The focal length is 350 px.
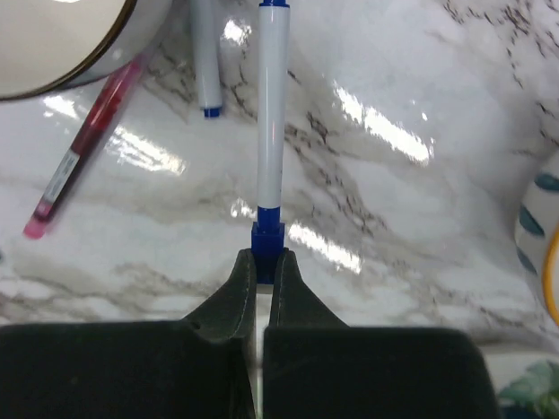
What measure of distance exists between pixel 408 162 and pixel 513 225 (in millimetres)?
68

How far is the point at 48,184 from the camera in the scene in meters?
0.183

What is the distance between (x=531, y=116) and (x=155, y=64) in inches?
6.80

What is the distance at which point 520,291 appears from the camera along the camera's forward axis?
0.197 meters

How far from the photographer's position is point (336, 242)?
18.9cm

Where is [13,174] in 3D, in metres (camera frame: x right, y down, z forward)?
(-0.137, -0.018, 0.181)

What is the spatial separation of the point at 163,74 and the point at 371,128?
0.322 ft

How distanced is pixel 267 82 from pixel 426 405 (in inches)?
4.08

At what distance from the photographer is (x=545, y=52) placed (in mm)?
149

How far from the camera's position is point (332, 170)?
0.569 ft

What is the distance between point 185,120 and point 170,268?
0.084m

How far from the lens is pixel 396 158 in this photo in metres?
0.170

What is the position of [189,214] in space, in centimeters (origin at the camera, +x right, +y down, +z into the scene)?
(-4.7, 0.3, 18.6)

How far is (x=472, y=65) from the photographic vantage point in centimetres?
15.2

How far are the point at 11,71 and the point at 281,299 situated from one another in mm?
104

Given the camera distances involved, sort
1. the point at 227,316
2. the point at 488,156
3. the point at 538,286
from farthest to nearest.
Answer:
the point at 488,156
the point at 538,286
the point at 227,316

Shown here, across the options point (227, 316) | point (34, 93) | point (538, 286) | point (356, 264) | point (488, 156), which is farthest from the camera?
point (356, 264)

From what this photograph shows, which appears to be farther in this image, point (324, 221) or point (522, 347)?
point (522, 347)

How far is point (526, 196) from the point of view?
0.155 m

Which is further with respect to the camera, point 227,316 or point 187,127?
point 187,127

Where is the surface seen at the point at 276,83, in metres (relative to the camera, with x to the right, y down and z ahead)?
(-0.001, -0.041, 0.114)

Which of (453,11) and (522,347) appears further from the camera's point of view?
(522,347)

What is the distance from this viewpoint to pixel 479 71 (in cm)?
15.3
